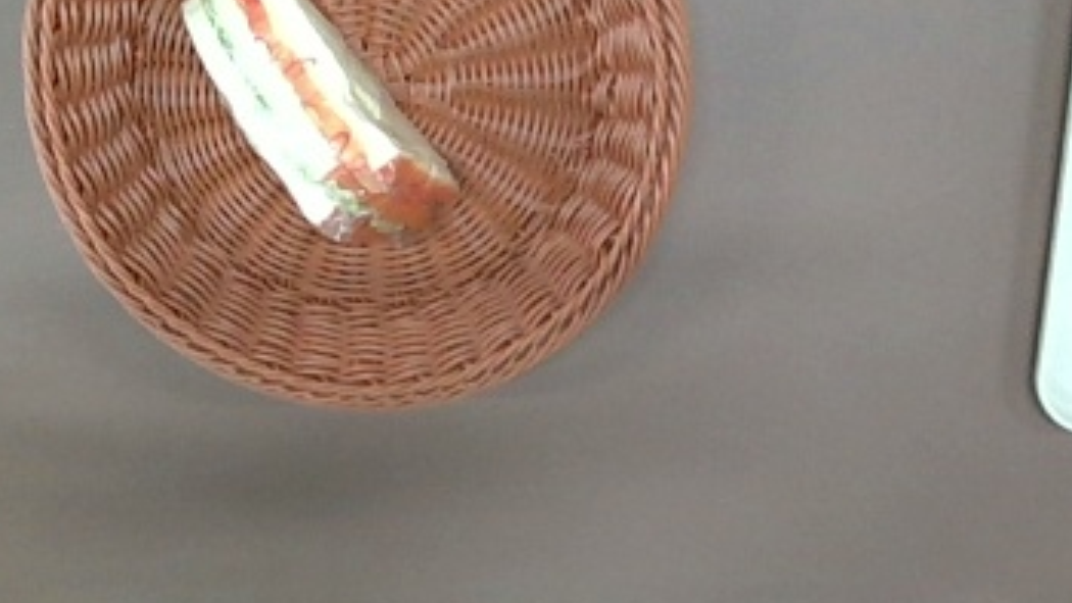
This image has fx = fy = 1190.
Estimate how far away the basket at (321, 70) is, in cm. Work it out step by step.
Actual size ≈ 29.2 cm
Opposite edges: (22, 70), (690, 70)
Size in the image = 690 - 22 = 668 px
Depth = focal length × actual size / size in the image = 1190 × 29.2 / 668 = 52.0 cm
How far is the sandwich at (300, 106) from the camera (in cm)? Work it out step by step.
Actual size ≈ 5.5 cm
Opposite edges: (252, 146), (356, 61)
Size in the image = √((356 - 252)² + (146 - 61)²) = 134 px
Depth = focal length × actual size / size in the image = 1190 × 5.5 / 134 = 48.8 cm
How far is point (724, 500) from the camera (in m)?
0.644
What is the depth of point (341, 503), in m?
0.643
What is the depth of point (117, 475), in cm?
63.6
